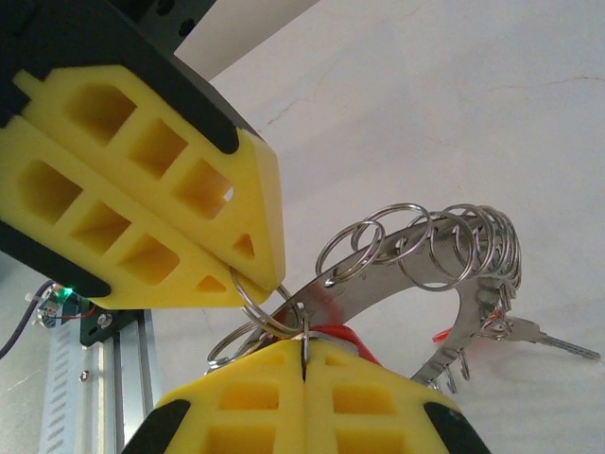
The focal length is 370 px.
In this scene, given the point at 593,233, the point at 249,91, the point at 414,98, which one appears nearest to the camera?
the point at 593,233

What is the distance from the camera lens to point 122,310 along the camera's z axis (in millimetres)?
351

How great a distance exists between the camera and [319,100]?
0.415 meters

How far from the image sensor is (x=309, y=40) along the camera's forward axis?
501 mm

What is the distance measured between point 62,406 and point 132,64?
14.64 inches

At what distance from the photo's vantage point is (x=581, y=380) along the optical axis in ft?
0.601

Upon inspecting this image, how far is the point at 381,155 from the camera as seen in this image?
32.7 cm

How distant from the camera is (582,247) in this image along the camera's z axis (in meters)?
0.216

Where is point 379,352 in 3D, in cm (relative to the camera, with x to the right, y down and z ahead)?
(5.0, 7.9, 23.3)

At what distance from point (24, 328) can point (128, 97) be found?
18.81 inches

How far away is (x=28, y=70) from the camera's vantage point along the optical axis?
64mm

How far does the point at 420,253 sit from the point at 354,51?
0.395 metres

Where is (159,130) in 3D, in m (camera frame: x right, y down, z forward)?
(-0.028, -0.019, 0.073)

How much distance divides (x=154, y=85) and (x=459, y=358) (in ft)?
0.694

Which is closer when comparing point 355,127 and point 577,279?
point 577,279

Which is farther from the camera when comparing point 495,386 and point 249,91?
point 249,91

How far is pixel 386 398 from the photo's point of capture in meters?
0.068

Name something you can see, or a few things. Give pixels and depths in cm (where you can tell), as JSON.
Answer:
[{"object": "keyring", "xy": [421, 254]}, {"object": "plain silver key", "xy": [549, 340], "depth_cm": 19.7}, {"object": "red key", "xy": [352, 336]}]
